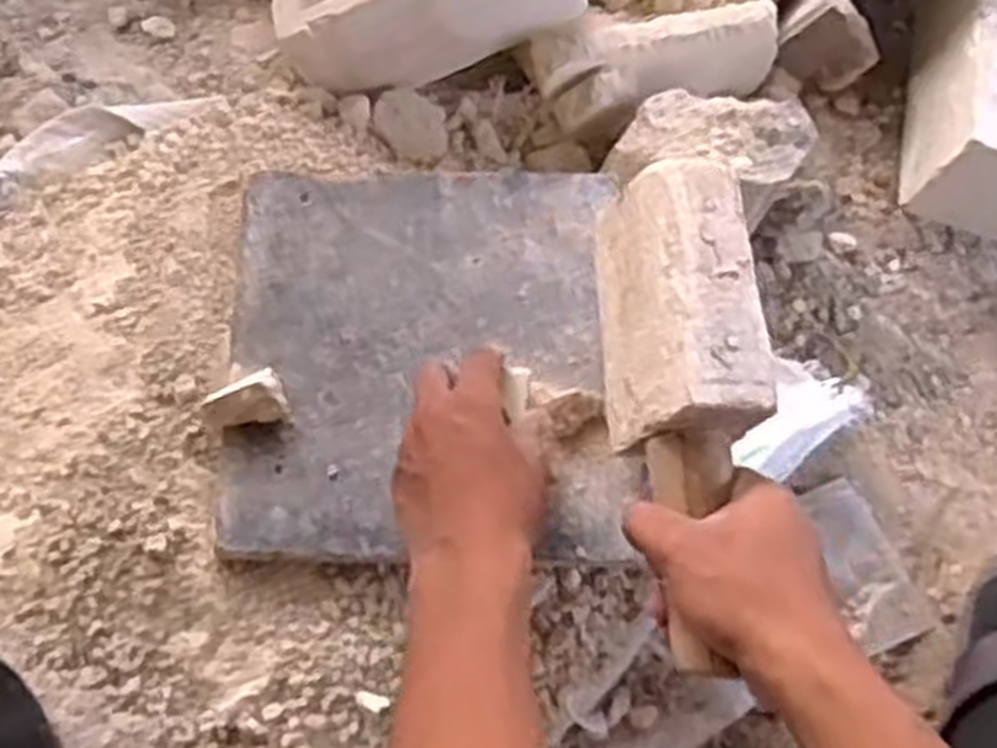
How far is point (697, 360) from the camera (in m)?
0.534
